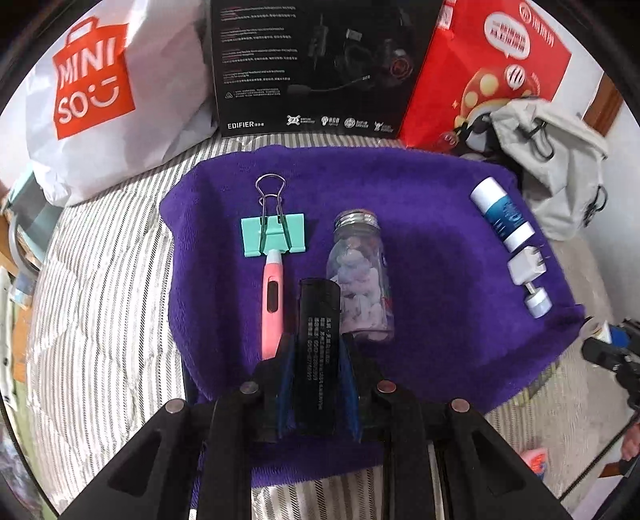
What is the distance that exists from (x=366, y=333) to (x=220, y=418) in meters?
0.077

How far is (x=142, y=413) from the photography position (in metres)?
0.114

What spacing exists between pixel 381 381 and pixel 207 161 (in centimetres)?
18.4

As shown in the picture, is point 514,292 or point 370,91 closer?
point 514,292

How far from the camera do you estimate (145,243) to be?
16.8 cm

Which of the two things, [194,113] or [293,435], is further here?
[194,113]

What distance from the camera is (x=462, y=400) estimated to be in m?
0.066

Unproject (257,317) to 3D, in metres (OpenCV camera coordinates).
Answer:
(-0.036, 0.024, 0.147)

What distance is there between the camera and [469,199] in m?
0.220

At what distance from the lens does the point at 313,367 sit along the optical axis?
0.111 meters

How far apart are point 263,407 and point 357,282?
0.080m

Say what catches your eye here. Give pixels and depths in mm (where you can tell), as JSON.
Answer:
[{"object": "black headset box", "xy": [311, 68], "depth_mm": 173}, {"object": "purple towel", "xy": [432, 279], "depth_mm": 172}, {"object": "clear candy bottle", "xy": [360, 275]}, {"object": "pink pen", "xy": [273, 298], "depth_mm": 138}, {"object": "black lighter", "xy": [318, 340], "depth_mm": 115}, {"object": "white Miniso bag", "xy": [92, 91]}]

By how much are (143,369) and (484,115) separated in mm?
414

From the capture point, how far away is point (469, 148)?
0.808 ft

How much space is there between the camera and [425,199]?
0.210 meters

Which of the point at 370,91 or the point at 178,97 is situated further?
the point at 370,91

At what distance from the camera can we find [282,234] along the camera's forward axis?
0.160 meters

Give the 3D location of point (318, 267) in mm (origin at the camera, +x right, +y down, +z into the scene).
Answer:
(1, -7, 166)
